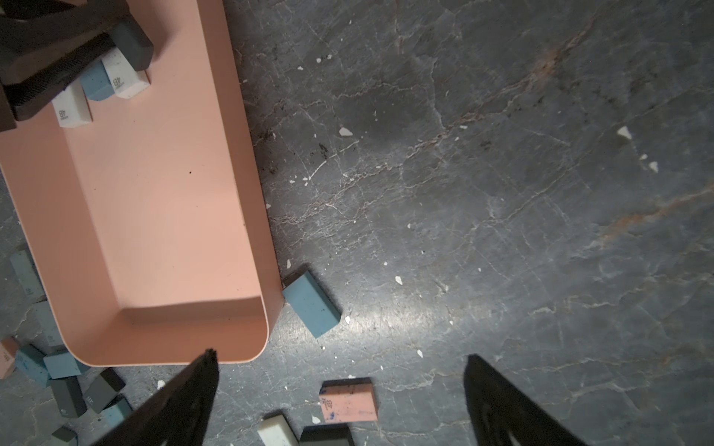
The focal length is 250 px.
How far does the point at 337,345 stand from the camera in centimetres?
20.5

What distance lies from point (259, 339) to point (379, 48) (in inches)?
8.18

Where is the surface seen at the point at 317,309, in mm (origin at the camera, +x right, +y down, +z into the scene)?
(-21, 61, 192)

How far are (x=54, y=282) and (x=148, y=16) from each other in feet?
0.68

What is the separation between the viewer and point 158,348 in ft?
0.68

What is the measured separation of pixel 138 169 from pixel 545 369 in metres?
0.34

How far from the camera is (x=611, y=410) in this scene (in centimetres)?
17.5

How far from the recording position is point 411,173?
0.17 meters

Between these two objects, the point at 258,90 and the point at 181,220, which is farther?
the point at 181,220

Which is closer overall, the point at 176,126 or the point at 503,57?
the point at 503,57

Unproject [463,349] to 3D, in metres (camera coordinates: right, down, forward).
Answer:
(0.088, 0.087, 0.186)

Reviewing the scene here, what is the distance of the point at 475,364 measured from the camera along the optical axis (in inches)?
3.46

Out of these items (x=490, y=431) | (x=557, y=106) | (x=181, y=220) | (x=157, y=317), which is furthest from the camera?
(x=157, y=317)

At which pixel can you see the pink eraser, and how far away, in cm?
[349,401], 20.1 cm

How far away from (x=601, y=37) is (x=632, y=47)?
1.8 centimetres

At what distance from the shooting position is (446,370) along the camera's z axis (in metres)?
0.19

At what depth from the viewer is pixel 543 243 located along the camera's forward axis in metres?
0.17

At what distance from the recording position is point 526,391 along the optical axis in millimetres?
182
